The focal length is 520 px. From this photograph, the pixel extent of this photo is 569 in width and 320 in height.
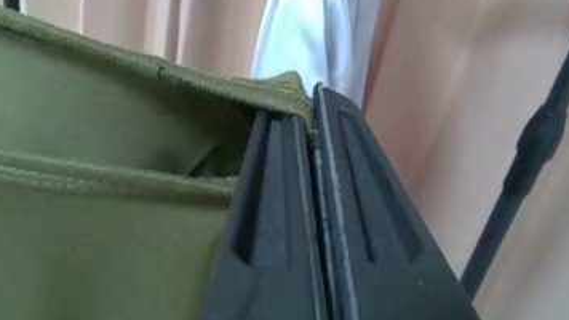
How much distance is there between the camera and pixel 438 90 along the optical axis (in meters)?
0.841

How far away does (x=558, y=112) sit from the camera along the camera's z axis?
1.623ft

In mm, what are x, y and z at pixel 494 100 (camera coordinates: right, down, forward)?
(328, -94, 814)

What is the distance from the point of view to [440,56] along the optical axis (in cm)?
81.6

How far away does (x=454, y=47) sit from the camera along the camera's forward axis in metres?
0.801

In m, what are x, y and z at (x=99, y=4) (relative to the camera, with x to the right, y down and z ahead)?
(-0.367, -0.310, 1.007)

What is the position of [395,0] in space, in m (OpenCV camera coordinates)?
(0.173, -0.247, 0.798)

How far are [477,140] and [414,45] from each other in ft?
0.610

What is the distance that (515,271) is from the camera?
92.9 centimetres

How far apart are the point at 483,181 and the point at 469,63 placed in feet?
0.680

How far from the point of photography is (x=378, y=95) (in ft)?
2.896

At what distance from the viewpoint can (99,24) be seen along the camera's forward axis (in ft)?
3.382

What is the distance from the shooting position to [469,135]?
0.855 m

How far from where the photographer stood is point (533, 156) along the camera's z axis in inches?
20.42
